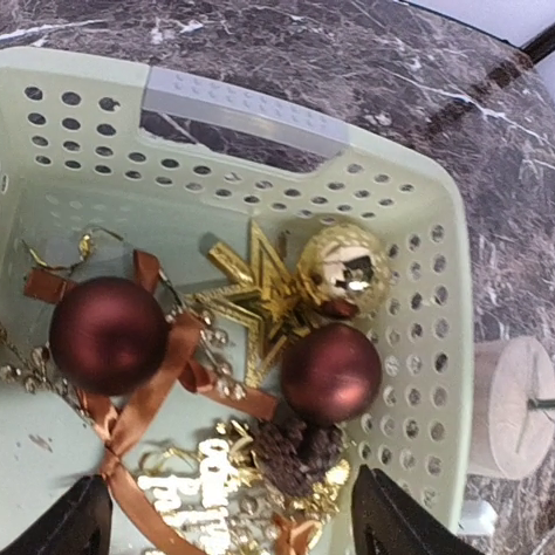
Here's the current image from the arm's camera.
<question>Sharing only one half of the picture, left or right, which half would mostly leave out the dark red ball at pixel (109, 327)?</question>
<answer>right</answer>
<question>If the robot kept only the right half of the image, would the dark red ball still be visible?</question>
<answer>no</answer>
